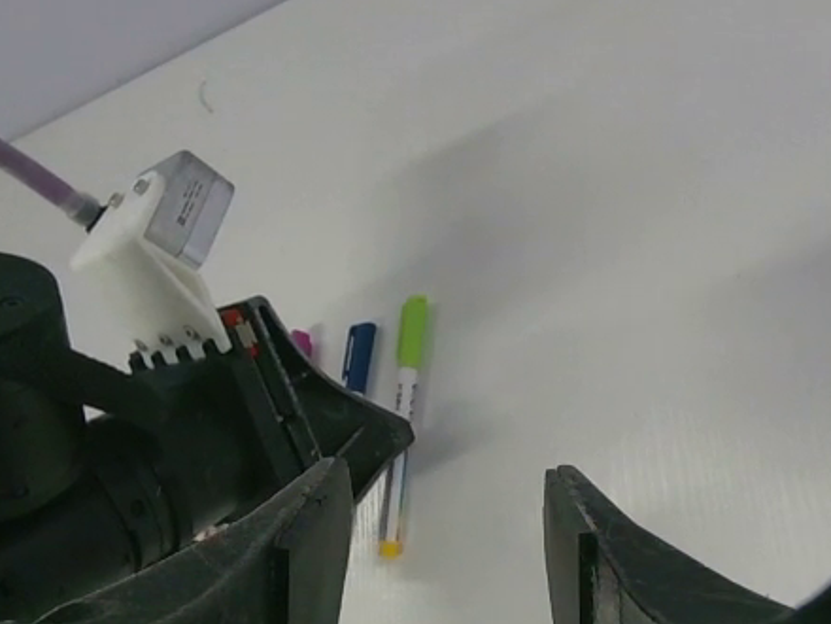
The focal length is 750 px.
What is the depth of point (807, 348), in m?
0.323
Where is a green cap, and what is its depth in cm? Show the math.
Location: (414, 316)
Opposite edges: (407, 365), (417, 296)
Size in the image = √((417 − 407)² + (365 − 296)²) = 70 px
Physical size ≈ 4.0 cm
Distance = focal length × physical size ÷ size in the image = 750 × 4.0 ÷ 70 = 42.9 cm
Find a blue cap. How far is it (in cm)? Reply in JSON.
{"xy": [359, 346], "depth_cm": 41.6}
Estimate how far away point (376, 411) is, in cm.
35.8
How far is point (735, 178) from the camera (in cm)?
36.0
